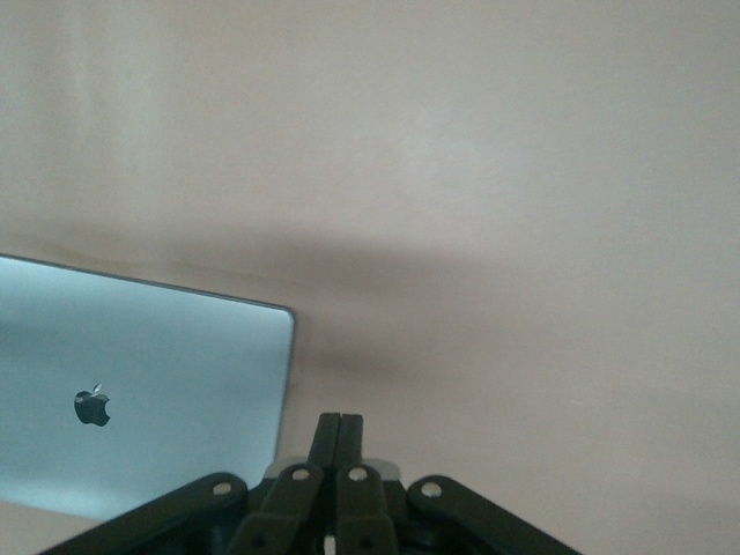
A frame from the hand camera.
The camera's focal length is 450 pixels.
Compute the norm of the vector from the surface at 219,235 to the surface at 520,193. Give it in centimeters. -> 22.6 centimeters
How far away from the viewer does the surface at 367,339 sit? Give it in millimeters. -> 346 millimeters
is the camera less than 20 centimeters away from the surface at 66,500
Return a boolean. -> false
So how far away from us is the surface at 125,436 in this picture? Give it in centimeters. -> 35.7 centimeters
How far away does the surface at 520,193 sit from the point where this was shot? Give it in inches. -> 12.7 inches
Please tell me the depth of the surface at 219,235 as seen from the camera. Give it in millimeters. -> 339 millimeters
